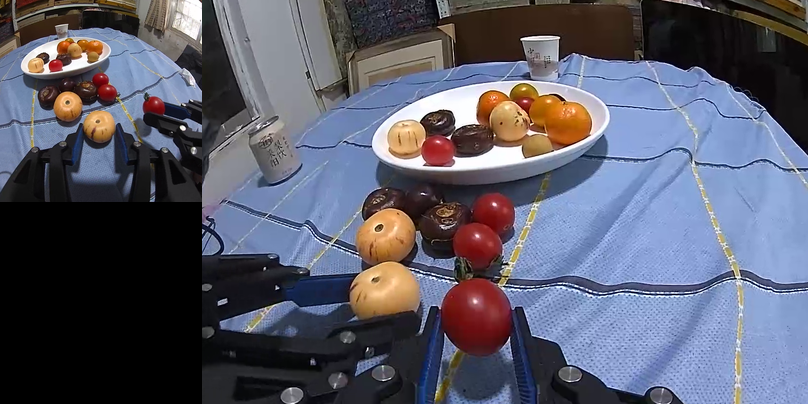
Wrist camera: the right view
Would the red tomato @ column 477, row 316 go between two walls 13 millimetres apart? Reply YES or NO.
NO.
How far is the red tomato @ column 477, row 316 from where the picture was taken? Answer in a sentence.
Its depth is about 106 millimetres.
